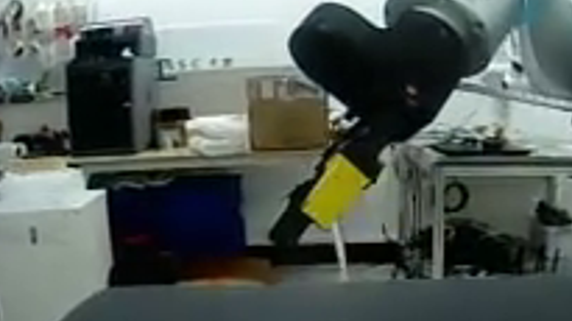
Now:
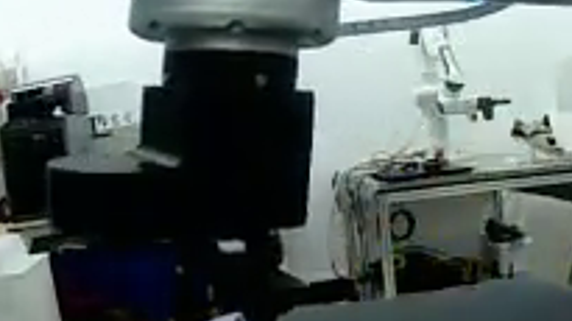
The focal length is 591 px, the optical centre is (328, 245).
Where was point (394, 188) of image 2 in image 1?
[452, 161]
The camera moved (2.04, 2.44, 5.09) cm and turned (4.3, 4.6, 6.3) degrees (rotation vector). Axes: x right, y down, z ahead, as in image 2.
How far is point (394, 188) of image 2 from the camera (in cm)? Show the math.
Same point in image 1: (452, 161)
Lens distortion: small
Without the rotation = (452, 161) rotated by (-4.3, -4.6, -6.3) degrees = (395, 196)
Shift in y = 196 - 188 = 8 px, too small to triangulate
Depth: about 224.6 cm
